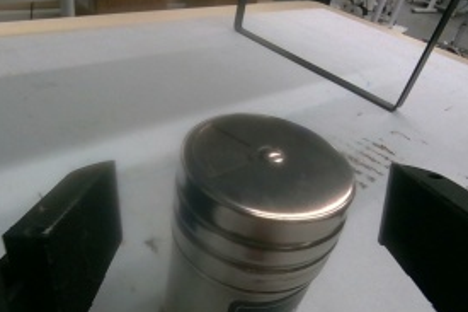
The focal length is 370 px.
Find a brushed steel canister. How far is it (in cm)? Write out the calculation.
Position in the image: (266, 179)
Edges: (174, 239), (325, 257)
Size in the image = sqrt((325 - 174)^2 + (257 - 239)^2) = 152 px
Physical size: about 3.4 cm
Distance from the camera = focal length * physical size / size in the image = 370 * 3.4 / 152 = 8.3 cm
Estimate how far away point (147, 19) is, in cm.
39.0
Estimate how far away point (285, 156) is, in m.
0.084
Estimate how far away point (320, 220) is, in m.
0.072
